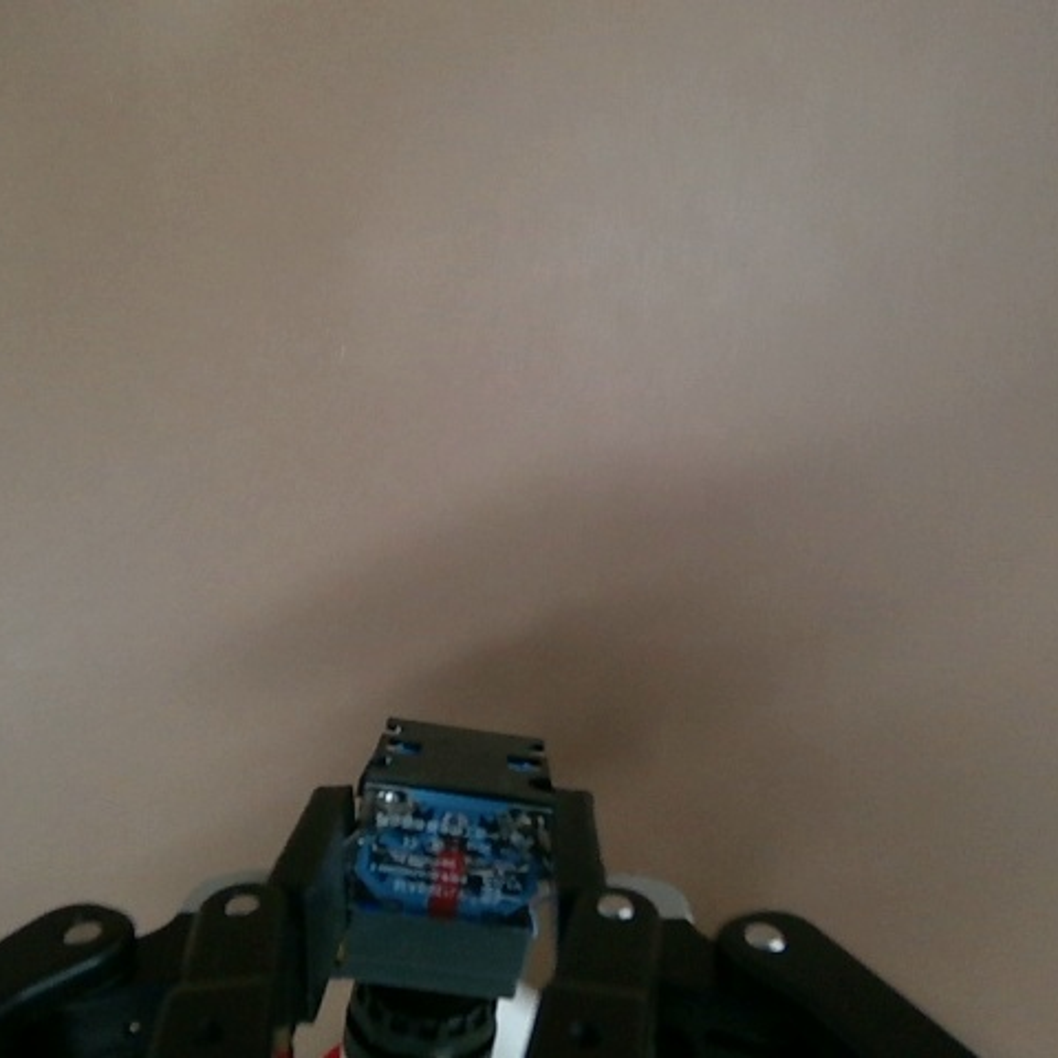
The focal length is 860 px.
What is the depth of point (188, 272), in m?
0.391
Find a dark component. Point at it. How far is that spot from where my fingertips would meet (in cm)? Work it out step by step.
Where the fingertips would meet: at (456, 842), depth ~ 16.4 cm
Dark component: at (391, 1023), depth ~ 15.7 cm
Ahead = object depth - fingertip depth = 15.7 - 16.4 = -0.7 cm
Right of the fingertips ~ -1.2 cm
Down from the fingertips ~ 3.1 cm
Straight-line distance = sqrt(ahead**2 + right**2 + down**2) = sqrt((-0.7)**2 + (-1.2)**2 + 3.1**2) = 3.4 cm
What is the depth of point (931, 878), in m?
0.396
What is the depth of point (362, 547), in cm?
40.2
